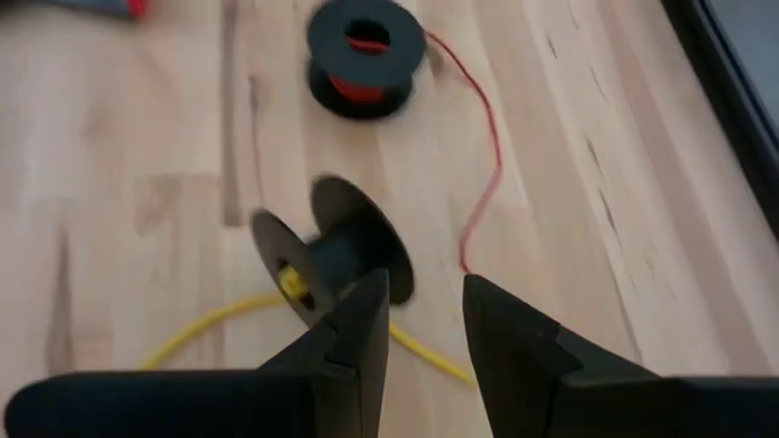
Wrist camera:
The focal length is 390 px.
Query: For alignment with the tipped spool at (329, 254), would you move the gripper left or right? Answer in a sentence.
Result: To grasp the tipped spool at (329, 254), the jaws have to slide left.
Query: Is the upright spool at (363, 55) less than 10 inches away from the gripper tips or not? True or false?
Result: true
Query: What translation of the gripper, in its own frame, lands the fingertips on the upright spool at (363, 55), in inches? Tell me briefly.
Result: You'd move 1.0 inches left, 2.6 inches up and 5.2 inches forward.
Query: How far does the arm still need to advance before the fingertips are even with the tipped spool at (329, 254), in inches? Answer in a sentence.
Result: To be level with the tipped spool at (329, 254), the gripper must still advance 1.5 inches.
